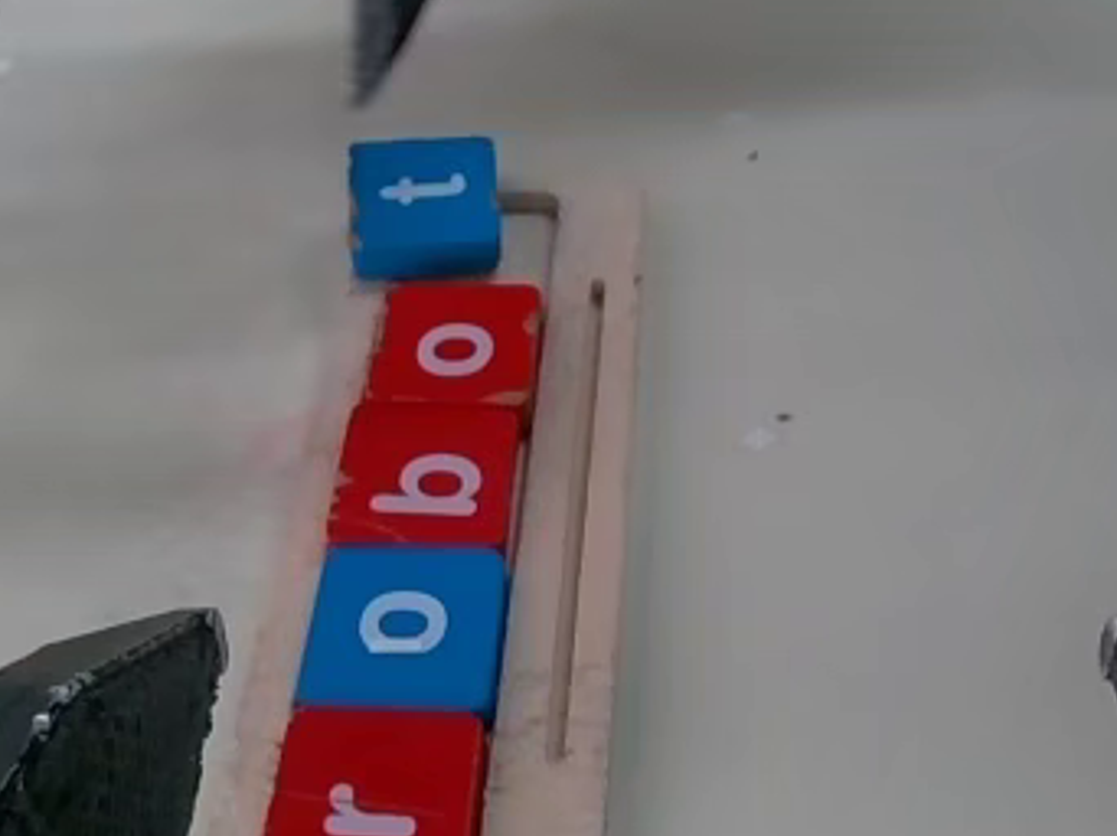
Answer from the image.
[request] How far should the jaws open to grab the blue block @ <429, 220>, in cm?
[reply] Best guess: 2.8 cm.
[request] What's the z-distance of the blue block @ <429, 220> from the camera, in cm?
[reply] 25.1 cm, roughly.
